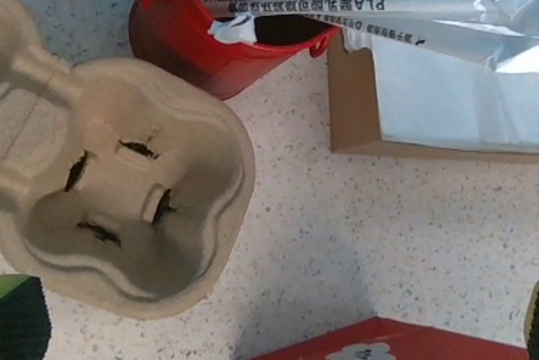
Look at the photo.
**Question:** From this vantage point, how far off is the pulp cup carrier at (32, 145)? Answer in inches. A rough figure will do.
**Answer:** Roughly 9 inches from the viewpoint.

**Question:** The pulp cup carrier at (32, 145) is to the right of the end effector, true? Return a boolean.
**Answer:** false

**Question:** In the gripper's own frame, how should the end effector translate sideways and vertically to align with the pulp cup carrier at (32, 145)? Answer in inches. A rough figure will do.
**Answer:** It's 4 inches to the left and 2 inches down.

